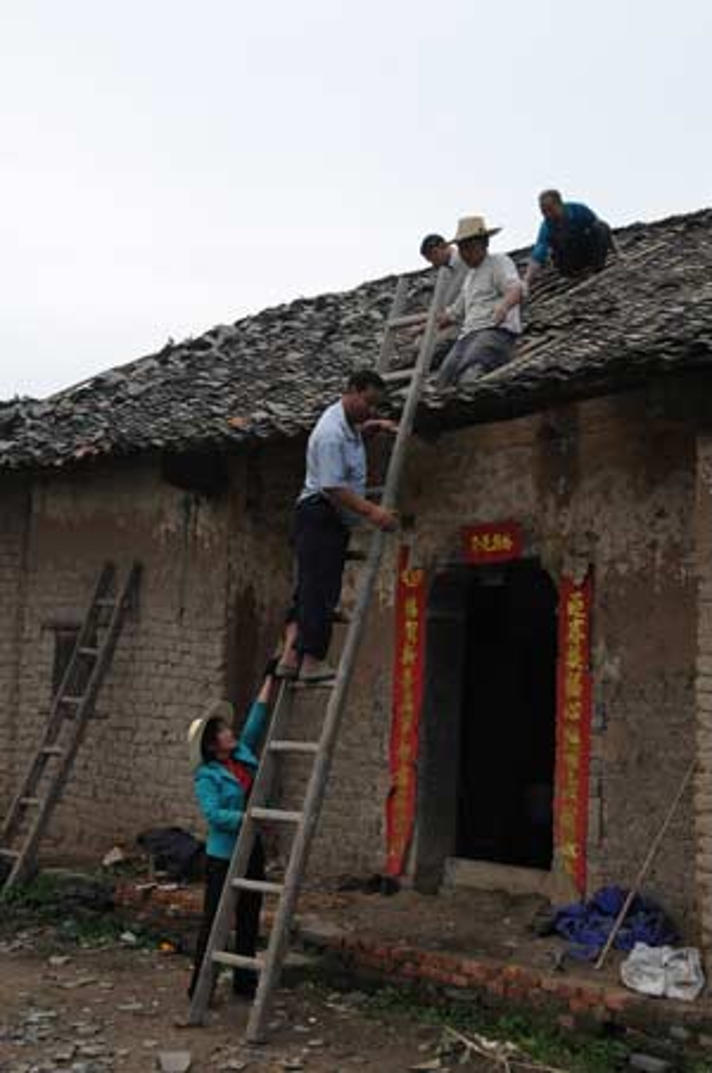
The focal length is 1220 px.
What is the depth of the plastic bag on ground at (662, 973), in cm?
543.4
